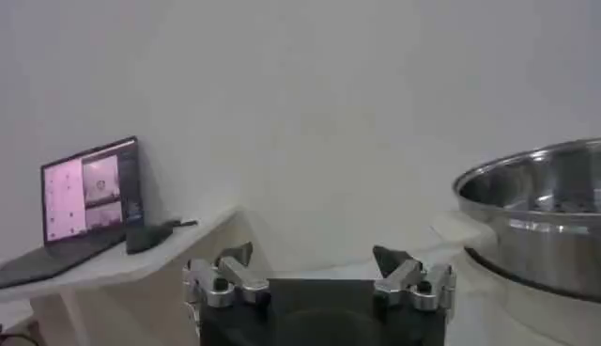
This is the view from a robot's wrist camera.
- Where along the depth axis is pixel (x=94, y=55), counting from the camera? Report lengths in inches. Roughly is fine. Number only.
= 34
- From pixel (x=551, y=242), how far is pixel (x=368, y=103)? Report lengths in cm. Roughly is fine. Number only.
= 49
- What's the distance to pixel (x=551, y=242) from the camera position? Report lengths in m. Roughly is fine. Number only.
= 0.26
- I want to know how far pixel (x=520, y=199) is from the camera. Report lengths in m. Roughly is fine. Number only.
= 0.45
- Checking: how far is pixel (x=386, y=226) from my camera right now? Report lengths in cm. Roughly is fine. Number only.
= 73
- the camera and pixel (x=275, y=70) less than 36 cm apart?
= no
